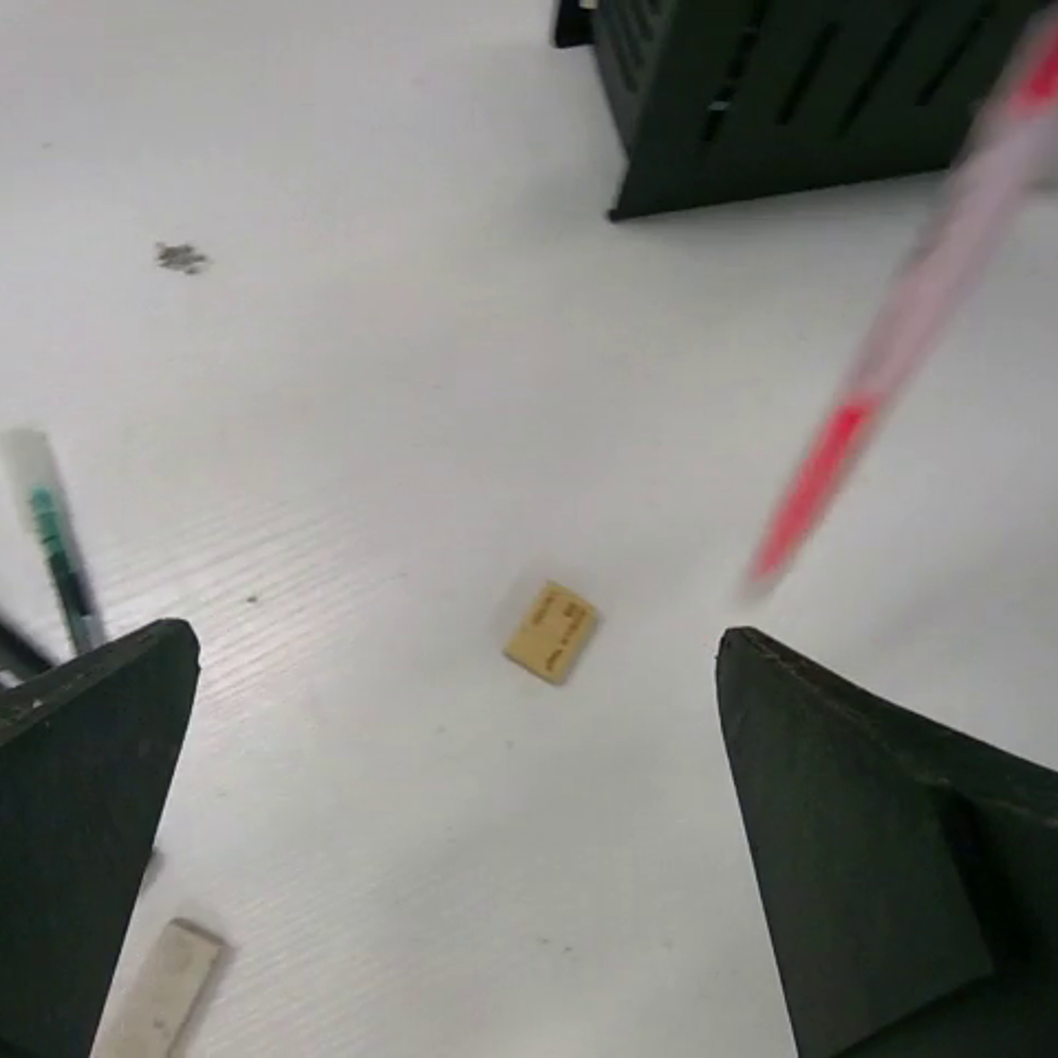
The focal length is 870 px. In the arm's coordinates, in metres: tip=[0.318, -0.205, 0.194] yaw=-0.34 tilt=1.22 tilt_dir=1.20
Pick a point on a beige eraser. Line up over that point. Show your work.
Beige eraser: pixel (558, 627)
Going straight down, the gripper lands at: (431, 745)
Error right in the picture ≈ 0.045 m
Error up in the picture ≈ 0.043 m
Picture right, in the arm's axes = (cos(yaw), sin(yaw)) = (cos(-0.34), sin(-0.34)) = (0.943, -0.333)
Picture up, in the arm's axes = (-sin(yaw), cos(yaw)) = (0.333, 0.943)
Move = error right × picture right + error up × picture up = 0.045 × (0.943, -0.333) + 0.043 × (0.333, 0.943) = (0.057, 0.026) m
Target = tip + move = (0.318, -0.205) + (0.057, 0.026) = (0.375, -0.179) m
Distance to move = √(0.057² + 0.026²) = 0.063 m
Already lined up (within 0.02 m)? 0.063 ≥ 0.02, so no
